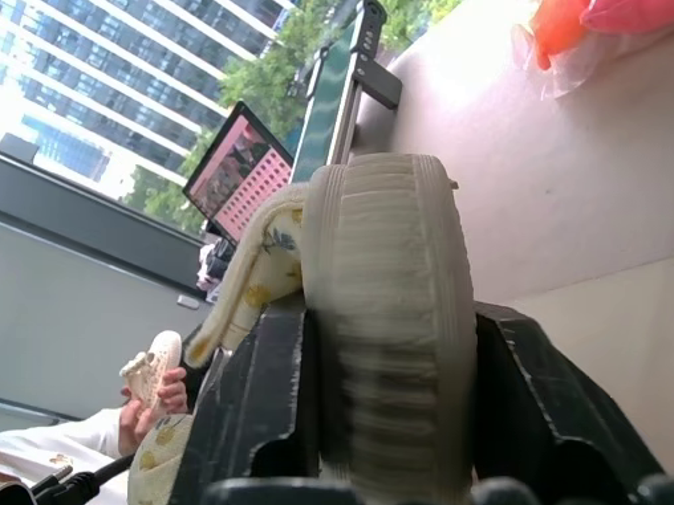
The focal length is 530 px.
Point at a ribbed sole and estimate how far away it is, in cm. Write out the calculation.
Location: (389, 290)
Opposite edges: (329, 347), (474, 334)
Apparent size = √((474 − 329)² + (347 − 334)²) = 146 px
Actual size ≈ 2.1 cm
Depth = focal length × actual size / apparent size = 530 × 2.1 / 146 = 7.6 cm
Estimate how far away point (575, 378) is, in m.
0.067
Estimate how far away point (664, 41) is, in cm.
27.6
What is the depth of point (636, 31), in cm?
26.0
